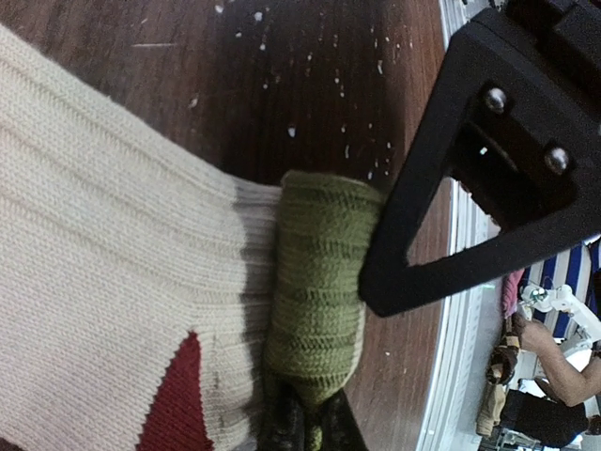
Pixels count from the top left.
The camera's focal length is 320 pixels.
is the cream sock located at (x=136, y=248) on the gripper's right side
No
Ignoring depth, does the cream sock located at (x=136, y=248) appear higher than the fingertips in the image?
Yes
